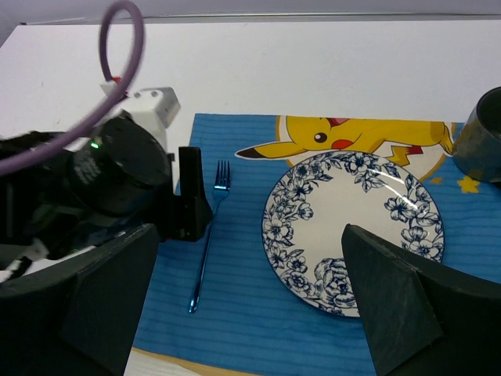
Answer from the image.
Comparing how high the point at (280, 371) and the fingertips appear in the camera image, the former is lower.
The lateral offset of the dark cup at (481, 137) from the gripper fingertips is 10.4 in right.
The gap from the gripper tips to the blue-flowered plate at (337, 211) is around 11.1 in.
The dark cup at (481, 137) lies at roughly 13.7 in from the camera.
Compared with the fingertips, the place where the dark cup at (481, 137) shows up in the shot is higher.
